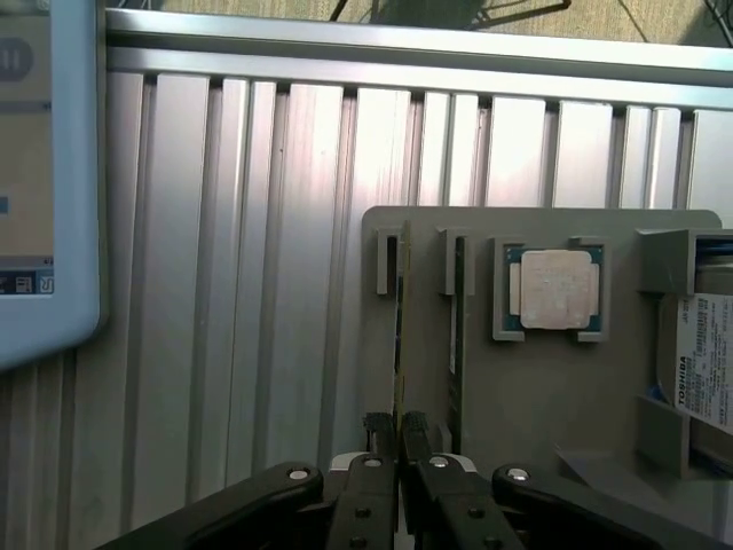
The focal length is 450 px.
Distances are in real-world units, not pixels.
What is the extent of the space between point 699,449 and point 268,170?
272 mm

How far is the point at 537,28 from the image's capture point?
1.085 m

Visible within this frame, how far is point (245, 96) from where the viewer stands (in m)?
0.267

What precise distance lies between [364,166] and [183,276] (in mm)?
126

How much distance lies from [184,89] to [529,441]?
29.0 cm

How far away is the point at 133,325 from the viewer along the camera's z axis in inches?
10.63

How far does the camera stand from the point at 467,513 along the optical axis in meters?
0.083

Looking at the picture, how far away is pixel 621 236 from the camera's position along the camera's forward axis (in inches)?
10.17

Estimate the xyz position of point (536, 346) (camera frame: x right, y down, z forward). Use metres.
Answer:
(0.098, 0.038, 0.258)

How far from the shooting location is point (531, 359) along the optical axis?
0.259 meters

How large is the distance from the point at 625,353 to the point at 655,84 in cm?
16.0

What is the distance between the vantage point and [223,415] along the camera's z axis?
0.888ft

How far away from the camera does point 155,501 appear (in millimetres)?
272

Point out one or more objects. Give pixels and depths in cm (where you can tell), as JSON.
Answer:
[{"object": "ram", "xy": [401, 332]}, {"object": "white-framed screen", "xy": [46, 172], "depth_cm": 23.8}, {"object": "hard drive", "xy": [701, 361], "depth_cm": 21.7}, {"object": "square silver CPU", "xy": [556, 290], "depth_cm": 24.6}, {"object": "grey holder", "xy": [538, 379], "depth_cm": 25.9}]

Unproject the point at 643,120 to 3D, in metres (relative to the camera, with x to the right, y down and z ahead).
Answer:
(0.165, -0.095, 0.264)
